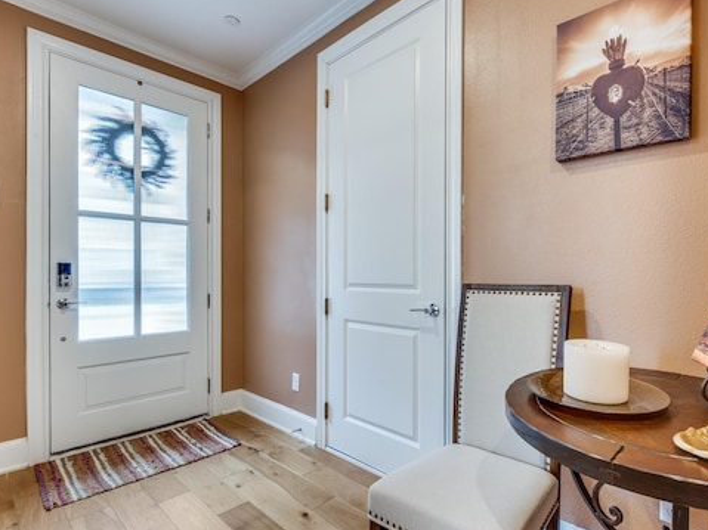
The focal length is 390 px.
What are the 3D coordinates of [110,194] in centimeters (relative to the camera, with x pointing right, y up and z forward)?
(-150, 43, 266)

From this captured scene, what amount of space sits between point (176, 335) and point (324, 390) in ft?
3.92

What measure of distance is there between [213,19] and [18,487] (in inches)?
108

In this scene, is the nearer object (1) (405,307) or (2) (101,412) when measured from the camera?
(1) (405,307)

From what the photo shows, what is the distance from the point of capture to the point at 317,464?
2198 millimetres

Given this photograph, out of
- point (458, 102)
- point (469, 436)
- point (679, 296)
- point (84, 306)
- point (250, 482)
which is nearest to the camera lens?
point (679, 296)

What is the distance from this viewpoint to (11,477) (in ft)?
7.32

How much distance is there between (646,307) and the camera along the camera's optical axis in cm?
118

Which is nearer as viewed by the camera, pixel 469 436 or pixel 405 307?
pixel 469 436

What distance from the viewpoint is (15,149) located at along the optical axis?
240 cm

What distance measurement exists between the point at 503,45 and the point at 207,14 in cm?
179

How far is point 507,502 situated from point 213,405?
2560mm

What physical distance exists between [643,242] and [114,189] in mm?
2878

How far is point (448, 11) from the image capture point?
70.7 inches

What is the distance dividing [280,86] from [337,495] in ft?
8.54

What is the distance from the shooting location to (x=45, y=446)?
2404 mm

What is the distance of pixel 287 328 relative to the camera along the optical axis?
2762 millimetres

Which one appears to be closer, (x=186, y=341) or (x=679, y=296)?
(x=679, y=296)

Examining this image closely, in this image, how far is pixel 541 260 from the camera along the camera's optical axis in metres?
1.45

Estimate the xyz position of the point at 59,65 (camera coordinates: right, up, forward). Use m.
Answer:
(-1.68, 1.15, 2.54)

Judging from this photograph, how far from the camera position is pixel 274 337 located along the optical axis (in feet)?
9.47

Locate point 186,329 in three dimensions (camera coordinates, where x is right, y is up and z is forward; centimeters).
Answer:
(-117, -48, 295)

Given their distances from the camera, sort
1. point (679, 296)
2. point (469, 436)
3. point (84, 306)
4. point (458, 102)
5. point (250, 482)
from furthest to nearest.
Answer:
point (84, 306) > point (250, 482) > point (458, 102) > point (469, 436) > point (679, 296)
